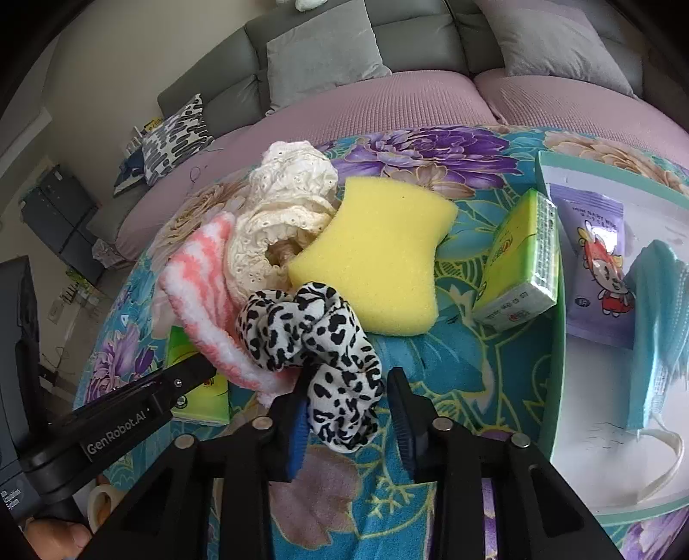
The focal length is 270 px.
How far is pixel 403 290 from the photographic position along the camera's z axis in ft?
0.397

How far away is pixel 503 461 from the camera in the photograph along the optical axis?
60mm

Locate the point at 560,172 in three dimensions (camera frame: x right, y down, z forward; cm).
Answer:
(16.9, -10.6, 14.2)

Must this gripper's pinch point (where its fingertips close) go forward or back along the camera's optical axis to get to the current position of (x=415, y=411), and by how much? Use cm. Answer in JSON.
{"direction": "back", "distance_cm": 4.5}

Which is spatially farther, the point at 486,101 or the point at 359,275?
the point at 486,101

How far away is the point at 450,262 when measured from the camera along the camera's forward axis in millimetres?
158

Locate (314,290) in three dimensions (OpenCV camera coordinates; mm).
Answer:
(-14, -6, 103)

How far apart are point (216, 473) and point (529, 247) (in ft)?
0.467

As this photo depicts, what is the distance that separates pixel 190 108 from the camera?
0.811 metres

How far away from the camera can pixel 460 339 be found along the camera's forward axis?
0.430 ft

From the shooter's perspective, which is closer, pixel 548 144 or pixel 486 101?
pixel 548 144

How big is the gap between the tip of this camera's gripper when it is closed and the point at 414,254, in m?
0.070

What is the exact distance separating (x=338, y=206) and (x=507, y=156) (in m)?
0.181

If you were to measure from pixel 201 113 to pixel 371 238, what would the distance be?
131.9 centimetres

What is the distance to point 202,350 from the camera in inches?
3.98

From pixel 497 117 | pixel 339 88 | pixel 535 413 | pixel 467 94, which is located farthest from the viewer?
pixel 339 88

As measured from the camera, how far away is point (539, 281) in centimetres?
8.5

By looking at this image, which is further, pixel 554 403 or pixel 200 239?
pixel 200 239

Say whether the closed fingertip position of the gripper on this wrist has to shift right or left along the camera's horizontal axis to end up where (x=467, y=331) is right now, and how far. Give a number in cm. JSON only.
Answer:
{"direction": "right", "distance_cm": 6.2}

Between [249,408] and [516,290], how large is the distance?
0.540 ft

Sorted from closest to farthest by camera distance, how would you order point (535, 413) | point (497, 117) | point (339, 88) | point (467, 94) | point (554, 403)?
point (554, 403), point (535, 413), point (497, 117), point (467, 94), point (339, 88)

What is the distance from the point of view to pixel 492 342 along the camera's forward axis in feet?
0.405

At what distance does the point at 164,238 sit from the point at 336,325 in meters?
0.430

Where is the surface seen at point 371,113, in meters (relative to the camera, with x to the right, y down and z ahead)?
(0.037, -0.317, 0.358)

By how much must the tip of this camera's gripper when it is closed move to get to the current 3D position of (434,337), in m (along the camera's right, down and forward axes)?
(0.045, -0.019, 0.008)

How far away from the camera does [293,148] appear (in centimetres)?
14.2

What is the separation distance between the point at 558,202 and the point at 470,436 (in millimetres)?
145
